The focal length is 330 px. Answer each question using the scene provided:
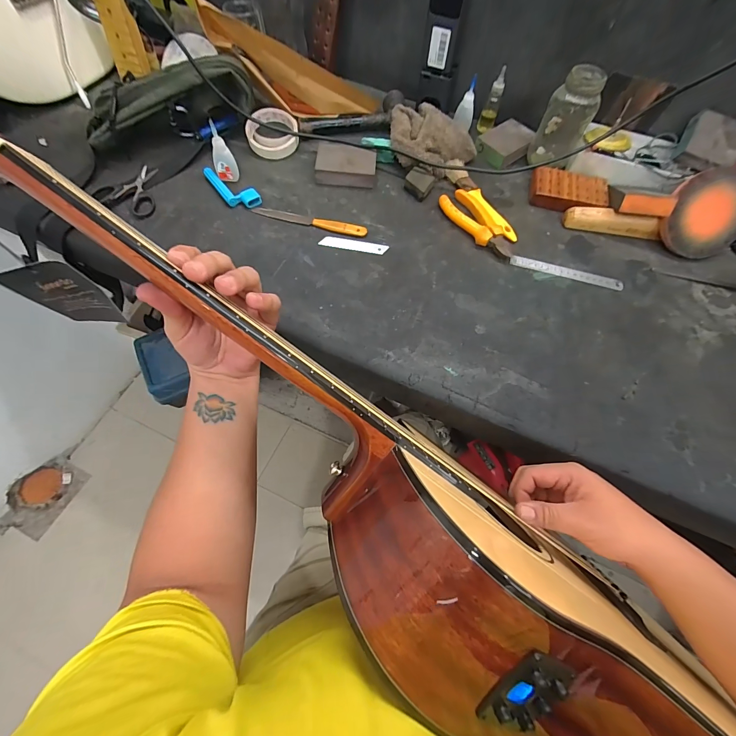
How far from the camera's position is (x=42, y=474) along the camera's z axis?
104.9cm

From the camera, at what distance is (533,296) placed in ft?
1.613

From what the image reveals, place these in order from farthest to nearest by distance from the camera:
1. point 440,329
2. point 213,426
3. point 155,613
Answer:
point 440,329
point 213,426
point 155,613

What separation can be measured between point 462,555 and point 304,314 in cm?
34.8

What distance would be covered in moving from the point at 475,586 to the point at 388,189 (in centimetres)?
57.0

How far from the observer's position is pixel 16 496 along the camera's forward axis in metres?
1.015

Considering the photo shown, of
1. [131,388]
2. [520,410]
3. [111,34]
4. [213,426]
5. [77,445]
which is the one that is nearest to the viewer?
[213,426]

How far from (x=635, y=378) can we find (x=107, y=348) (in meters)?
1.341

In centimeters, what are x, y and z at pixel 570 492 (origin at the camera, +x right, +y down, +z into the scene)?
(20.9, 12.8, 34.4)

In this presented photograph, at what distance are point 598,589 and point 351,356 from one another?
1.203 ft

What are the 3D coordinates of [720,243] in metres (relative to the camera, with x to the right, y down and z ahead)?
(0.548, -0.194, 0.520)

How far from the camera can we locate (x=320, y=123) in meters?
0.600

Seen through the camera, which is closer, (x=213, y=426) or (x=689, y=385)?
(x=213, y=426)

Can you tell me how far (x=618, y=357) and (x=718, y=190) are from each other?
29.4cm

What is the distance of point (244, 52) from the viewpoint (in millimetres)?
569

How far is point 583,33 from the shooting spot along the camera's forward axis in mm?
515

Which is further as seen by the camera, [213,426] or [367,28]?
[367,28]

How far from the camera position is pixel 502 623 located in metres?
0.191

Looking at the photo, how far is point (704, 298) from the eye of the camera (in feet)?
1.652

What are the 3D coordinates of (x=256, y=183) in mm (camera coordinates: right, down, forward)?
(-186, -307, 557)

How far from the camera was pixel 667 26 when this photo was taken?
18.71 inches

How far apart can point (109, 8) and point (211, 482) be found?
2.591 feet
